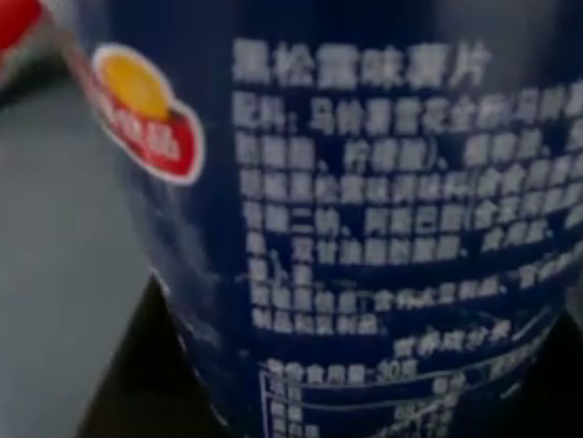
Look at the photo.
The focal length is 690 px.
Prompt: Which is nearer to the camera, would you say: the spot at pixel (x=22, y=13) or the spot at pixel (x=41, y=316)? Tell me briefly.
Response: The spot at pixel (x=41, y=316), it seems.

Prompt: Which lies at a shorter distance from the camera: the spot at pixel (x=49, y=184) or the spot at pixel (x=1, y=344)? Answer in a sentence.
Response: The spot at pixel (x=1, y=344) is nearer the lens.

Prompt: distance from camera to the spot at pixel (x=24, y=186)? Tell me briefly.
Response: Around 480 millimeters.

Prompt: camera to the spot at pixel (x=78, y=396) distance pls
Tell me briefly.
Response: 343 millimeters or so.

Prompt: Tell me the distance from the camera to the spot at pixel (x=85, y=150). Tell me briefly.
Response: 513 millimeters, roughly.

